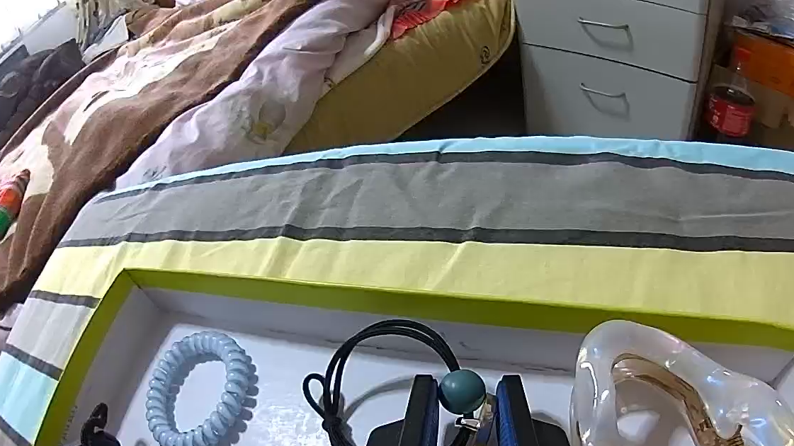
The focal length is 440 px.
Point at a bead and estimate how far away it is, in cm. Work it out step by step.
Pixel: (460, 391)
Opposite edges: (462, 369), (462, 415)
Size in pixels = 415 - 369 = 46 px
Actual size ~ 1.3 cm
Depth = focal length * actual size / size in pixels = 440 * 1.3 / 46 = 12.4 cm
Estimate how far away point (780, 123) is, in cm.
72.9
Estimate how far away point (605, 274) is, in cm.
16.2
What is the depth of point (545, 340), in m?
0.128
